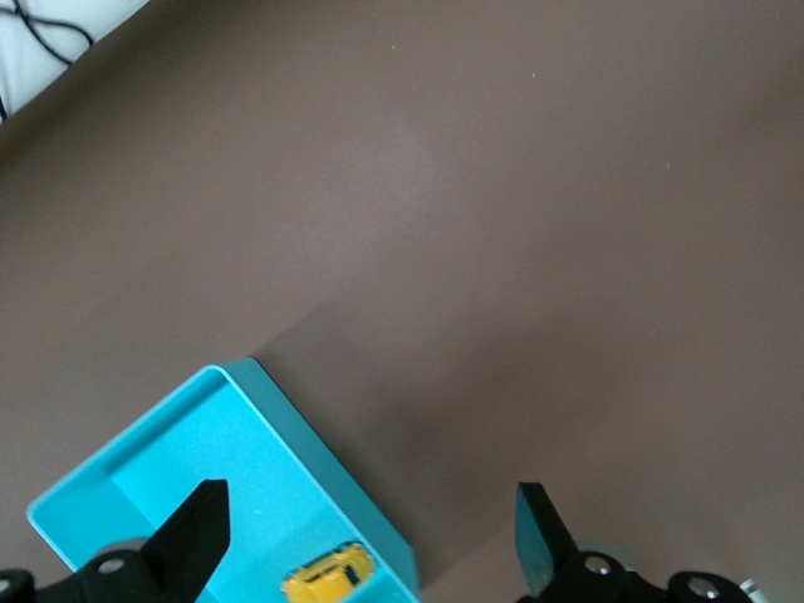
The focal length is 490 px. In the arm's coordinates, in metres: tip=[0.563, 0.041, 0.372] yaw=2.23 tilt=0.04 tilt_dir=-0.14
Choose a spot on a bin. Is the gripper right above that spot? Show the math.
Bin: at (339, 478)
Spot straight below the gripper: (406, 323)
Offset right in the image ≈ -0.072 m
Offset up in the image ≈ -0.158 m
Image right, in the arm's axes = (cos(yaw), sin(yaw)) = (cos(2.23), sin(2.23)) = (-0.612, 0.790)
Image up, in the arm's axes = (-sin(yaw), cos(yaw)) = (-0.790, -0.612)
Move = offset right * image right + offset up * image up = -0.072 * (-0.612, 0.790) + (-0.158) * (-0.790, -0.612) = (0.169, 0.040) m
Target = tip + move = (0.563, 0.041) + (0.169, 0.040) = (0.732, 0.081) m
Length of the move = sqrt(0.169^2 + 0.040^2) = 0.174 m
Lined up (within 0.02 m)? 0.174 >= 0.02, so no
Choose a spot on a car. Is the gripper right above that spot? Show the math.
Car: at (327, 574)
Spot straight below the gripper: (406, 323)
Offset right in the image ≈ -0.091 m
Offset up in the image ≈ -0.272 m
Image right, in the arm's axes = (cos(yaw), sin(yaw)) = (cos(2.23), sin(2.23)) = (-0.612, 0.790)
Image up, in the arm's axes = (-sin(yaw), cos(yaw)) = (-0.790, -0.612)
Move = offset right * image right + offset up * image up = -0.091 * (-0.612, 0.790) + (-0.272) * (-0.790, -0.612) = (0.271, 0.095) m
Target = tip + move = (0.563, 0.041) + (0.271, 0.095) = (0.834, 0.136) m
Length of the move = sqrt(0.271^2 + 0.095^2) = 0.287 m
Lined up (within 0.02 m)? 0.287 >= 0.02, so no
